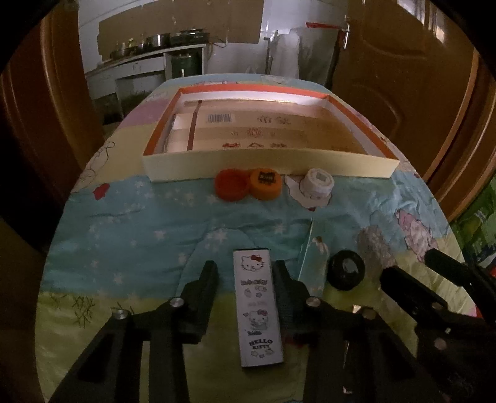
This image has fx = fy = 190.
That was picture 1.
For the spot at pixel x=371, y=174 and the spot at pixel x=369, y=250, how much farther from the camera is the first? 7.0 cm
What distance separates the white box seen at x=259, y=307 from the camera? 10.3 cm
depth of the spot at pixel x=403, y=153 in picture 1 47.5 cm
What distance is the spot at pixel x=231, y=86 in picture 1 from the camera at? 28.8 cm
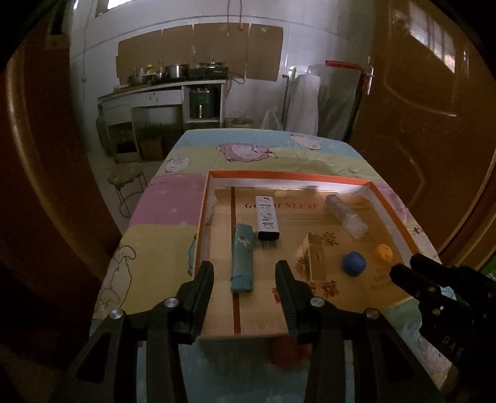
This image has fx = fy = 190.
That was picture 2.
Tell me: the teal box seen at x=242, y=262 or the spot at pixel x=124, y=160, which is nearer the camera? the teal box seen at x=242, y=262
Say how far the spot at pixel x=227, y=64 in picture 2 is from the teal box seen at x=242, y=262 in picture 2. 202.0 cm
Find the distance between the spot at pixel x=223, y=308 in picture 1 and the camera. 11.1 cm
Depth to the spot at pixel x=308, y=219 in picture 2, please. 25.9 cm
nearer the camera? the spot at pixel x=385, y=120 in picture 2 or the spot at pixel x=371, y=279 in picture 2 the spot at pixel x=371, y=279 in picture 2
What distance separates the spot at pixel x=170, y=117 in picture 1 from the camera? 23.1 cm
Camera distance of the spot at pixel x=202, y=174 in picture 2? 33.3 cm
